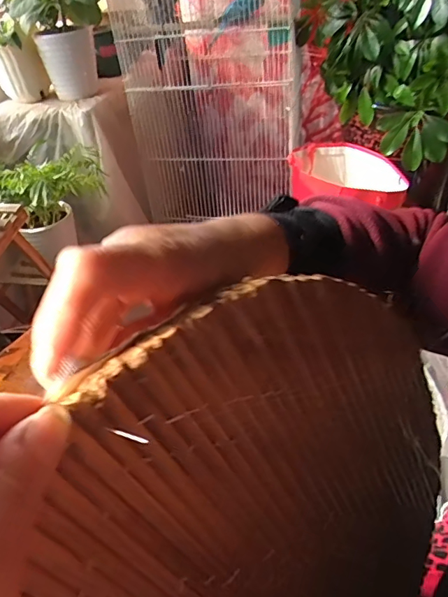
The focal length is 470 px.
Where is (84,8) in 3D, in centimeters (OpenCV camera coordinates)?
(-33.8, -70.4, 111.7)

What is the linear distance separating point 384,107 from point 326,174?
0.848 feet

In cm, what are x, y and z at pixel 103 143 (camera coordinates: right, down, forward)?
(-33.1, -42.5, 127.5)

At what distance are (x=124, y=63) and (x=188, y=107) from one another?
22.6 cm

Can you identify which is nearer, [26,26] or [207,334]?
[207,334]

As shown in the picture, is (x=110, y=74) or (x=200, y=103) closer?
(x=200, y=103)

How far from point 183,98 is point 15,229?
58.5 cm

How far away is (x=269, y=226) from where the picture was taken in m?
0.275

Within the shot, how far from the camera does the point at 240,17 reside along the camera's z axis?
3.595 ft

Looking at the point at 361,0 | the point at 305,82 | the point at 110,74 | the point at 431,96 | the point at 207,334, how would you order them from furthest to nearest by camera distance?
the point at 305,82
the point at 110,74
the point at 361,0
the point at 431,96
the point at 207,334

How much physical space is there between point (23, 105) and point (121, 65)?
0.290 metres

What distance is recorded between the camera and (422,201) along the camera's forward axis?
57.93 inches

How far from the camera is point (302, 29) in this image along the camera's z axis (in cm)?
121.2

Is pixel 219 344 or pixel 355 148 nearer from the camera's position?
pixel 219 344

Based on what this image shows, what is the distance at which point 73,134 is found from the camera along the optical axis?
1.250m

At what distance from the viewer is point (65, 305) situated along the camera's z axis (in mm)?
163

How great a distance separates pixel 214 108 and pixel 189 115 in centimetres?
7.4

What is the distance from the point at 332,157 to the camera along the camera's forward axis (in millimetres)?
1315

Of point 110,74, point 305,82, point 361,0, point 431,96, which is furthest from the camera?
point 305,82

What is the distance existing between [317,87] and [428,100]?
56.8 centimetres

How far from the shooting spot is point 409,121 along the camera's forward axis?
1.117m

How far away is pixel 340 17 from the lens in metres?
1.144

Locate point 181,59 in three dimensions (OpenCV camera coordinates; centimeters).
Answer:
(-11.2, -62.6, 121.5)
